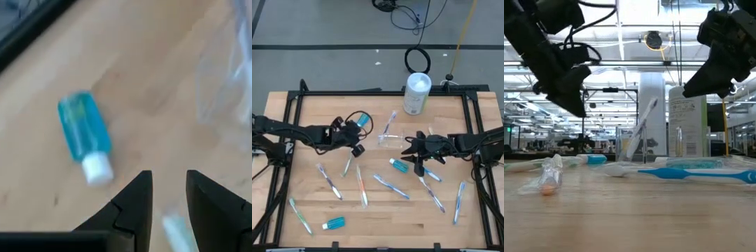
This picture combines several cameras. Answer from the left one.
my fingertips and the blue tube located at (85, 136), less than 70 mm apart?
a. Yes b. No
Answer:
b.
